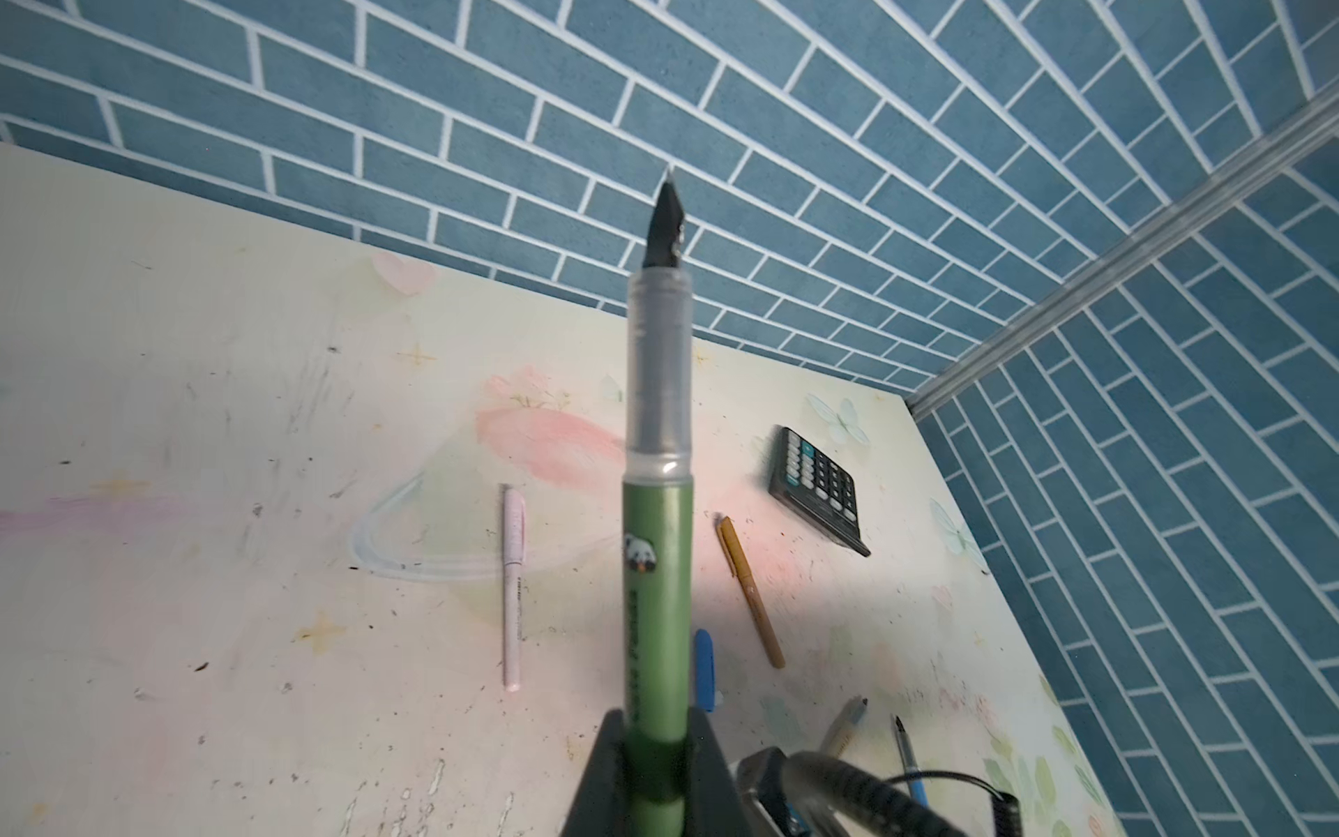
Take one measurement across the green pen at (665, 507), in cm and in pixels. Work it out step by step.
True size ≈ 1.1 cm
Opposite edges: (623, 507), (692, 507)
Apparent size = 692 − 623 = 69 px
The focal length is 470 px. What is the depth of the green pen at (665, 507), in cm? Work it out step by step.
Distance from the camera = focal length × true size ÷ apparent size = 470 × 1.1 ÷ 69 = 7.5 cm
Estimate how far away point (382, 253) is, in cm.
44.3
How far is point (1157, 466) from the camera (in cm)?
60.9
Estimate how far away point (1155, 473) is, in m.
0.610
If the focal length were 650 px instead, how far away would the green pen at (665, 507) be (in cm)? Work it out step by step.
Distance from the camera = focal length × true size ÷ apparent size = 650 × 1.1 ÷ 69 = 10.4 cm
